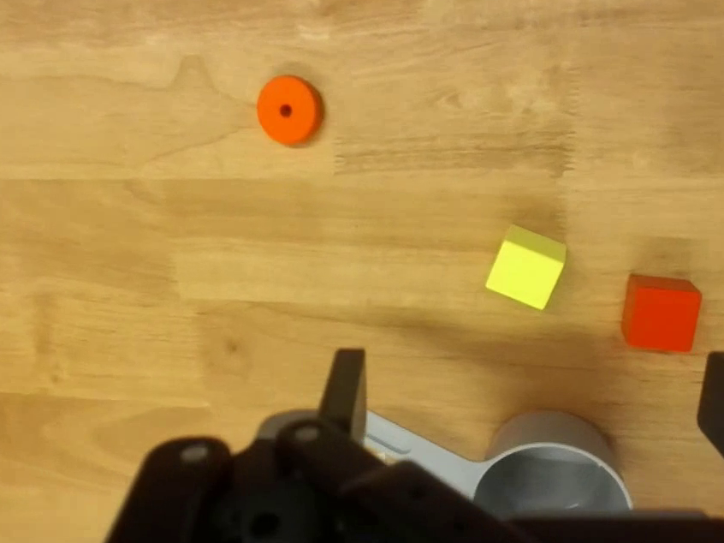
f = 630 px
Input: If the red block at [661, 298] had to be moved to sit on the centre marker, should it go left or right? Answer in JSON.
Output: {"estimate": "left"}
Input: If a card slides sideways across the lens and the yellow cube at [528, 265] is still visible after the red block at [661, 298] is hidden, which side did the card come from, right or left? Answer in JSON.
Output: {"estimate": "right"}
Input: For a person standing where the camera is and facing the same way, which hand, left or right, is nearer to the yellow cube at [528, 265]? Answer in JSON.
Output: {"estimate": "right"}
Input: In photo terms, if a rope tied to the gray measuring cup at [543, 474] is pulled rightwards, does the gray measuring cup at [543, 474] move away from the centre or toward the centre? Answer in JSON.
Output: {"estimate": "away from the centre"}
